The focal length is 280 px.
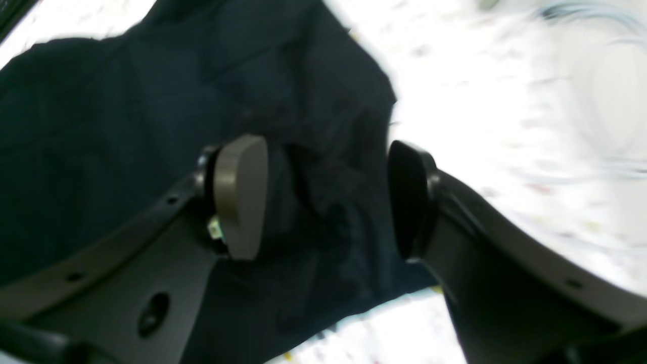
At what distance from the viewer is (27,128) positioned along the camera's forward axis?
294 mm

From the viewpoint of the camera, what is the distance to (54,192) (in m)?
0.28

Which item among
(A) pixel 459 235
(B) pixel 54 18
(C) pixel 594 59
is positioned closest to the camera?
(A) pixel 459 235

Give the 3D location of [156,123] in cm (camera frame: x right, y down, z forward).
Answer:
(-17.0, -6.0, 28.0)

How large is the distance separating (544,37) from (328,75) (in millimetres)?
198

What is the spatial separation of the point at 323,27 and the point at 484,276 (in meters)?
0.27

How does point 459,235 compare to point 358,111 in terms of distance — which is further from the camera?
point 358,111

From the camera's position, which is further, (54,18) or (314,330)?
(54,18)

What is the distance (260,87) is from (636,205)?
0.34m

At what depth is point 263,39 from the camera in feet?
0.91

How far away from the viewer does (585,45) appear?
244mm

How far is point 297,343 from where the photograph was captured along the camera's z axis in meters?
0.24

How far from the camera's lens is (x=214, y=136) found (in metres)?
0.27

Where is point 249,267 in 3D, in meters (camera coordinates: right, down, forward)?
(-0.068, 0.078, 0.254)

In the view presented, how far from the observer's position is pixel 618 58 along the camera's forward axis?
0.24 meters

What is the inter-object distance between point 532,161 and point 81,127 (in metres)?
0.44

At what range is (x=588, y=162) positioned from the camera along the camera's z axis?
0.23 m

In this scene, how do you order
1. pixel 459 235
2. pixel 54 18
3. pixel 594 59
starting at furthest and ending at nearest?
pixel 54 18 > pixel 594 59 > pixel 459 235

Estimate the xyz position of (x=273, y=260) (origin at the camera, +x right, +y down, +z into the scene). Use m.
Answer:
(-0.046, 0.071, 0.253)

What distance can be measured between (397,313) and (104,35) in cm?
41.1

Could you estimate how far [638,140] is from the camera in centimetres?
22.8

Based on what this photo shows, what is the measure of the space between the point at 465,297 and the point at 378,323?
0.19m

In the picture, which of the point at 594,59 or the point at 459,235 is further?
the point at 594,59
